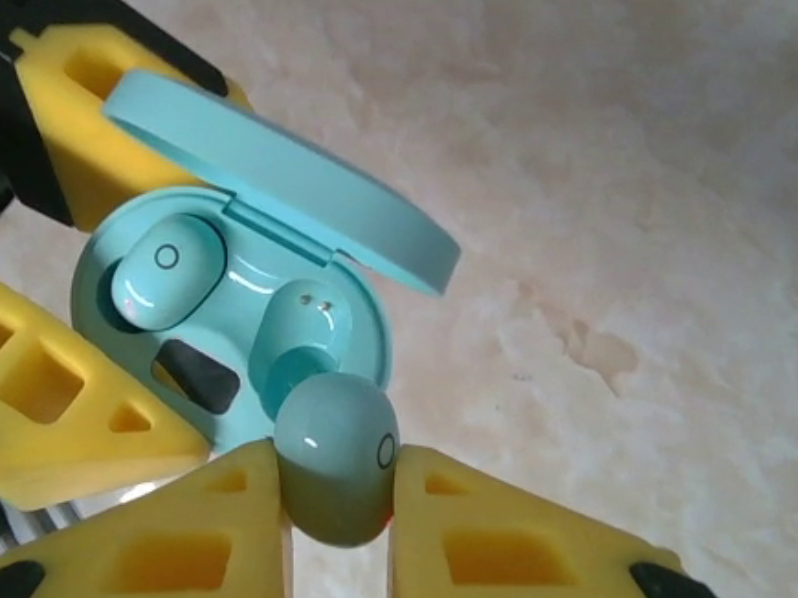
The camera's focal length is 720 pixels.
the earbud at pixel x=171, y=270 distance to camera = 0.121 m.
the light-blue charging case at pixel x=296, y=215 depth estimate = 0.104 m.
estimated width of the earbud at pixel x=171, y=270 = 0.015 m.
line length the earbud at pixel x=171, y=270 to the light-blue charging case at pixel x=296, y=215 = 0.029 m.
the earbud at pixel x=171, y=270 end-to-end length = 0.022 m.
